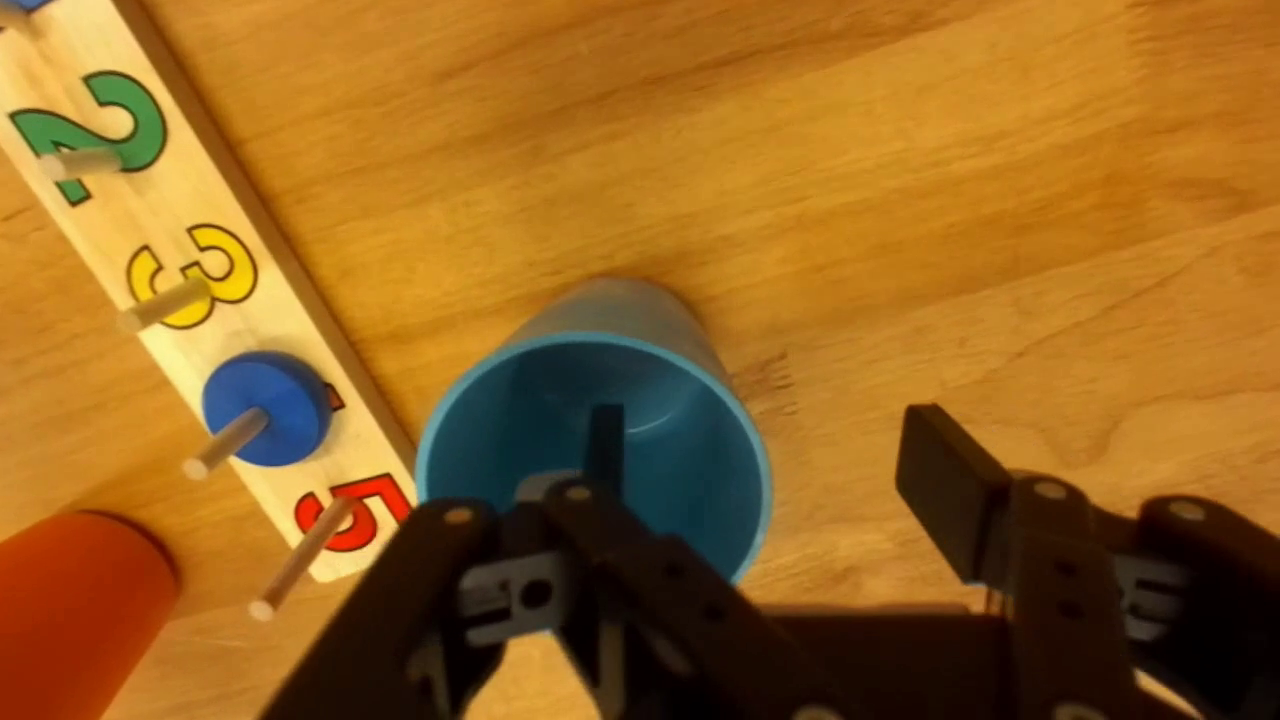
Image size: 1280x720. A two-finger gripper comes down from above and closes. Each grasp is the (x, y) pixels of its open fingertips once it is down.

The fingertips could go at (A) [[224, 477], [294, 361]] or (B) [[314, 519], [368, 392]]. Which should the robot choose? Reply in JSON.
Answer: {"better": "A", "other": "misses"}

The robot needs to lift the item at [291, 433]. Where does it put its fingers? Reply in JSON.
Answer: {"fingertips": [[228, 480], [277, 348]]}

